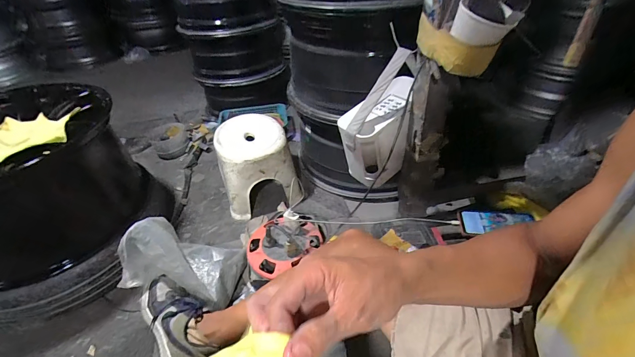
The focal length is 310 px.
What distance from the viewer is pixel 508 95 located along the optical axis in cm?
105.6

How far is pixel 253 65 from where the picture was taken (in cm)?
119.5

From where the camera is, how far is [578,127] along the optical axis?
37.16 inches

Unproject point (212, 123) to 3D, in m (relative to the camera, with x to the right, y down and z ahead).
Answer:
(-0.465, -0.243, 1.371)

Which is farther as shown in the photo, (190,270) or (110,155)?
(110,155)

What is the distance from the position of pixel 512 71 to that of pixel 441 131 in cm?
56.7

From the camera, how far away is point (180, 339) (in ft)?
2.108

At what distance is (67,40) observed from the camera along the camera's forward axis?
184.3 cm

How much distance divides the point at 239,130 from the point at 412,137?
1.850 ft

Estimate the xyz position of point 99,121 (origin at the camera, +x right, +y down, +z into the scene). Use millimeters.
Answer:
(-578, -151, 819)

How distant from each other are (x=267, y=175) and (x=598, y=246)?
0.779 meters

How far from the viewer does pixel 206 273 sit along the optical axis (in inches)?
29.98

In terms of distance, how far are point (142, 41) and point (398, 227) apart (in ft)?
5.887

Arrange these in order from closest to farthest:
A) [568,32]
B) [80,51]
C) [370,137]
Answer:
[370,137], [568,32], [80,51]

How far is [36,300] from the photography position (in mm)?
714

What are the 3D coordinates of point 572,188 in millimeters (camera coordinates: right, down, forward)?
(617, 24, 750)

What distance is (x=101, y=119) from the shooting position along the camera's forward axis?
0.827m

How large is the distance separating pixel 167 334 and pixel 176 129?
86.2 cm

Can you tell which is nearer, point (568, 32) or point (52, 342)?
point (52, 342)

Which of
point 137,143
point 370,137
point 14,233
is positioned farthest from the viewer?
point 137,143

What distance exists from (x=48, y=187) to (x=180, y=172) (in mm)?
468

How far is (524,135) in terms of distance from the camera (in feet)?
3.905

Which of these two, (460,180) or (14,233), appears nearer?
(14,233)
